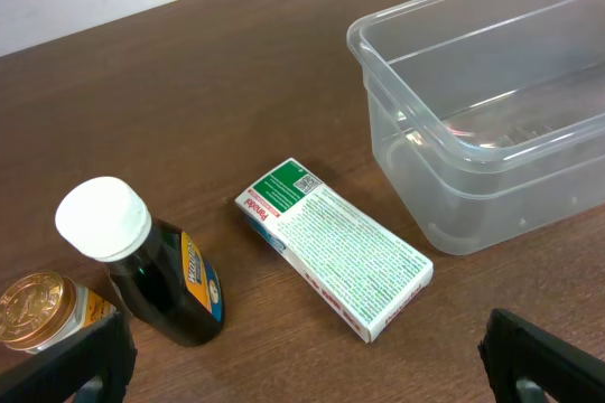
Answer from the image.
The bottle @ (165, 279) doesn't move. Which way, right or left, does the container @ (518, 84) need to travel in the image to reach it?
left
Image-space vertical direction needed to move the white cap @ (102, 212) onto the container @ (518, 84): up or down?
up
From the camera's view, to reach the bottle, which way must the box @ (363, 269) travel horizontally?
left
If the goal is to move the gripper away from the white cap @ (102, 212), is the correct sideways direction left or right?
right
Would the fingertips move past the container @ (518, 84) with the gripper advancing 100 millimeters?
no
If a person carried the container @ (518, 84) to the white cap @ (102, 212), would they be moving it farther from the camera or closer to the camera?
closer
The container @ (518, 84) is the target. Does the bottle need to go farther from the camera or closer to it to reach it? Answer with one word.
farther
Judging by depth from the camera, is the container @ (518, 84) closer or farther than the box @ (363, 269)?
farther
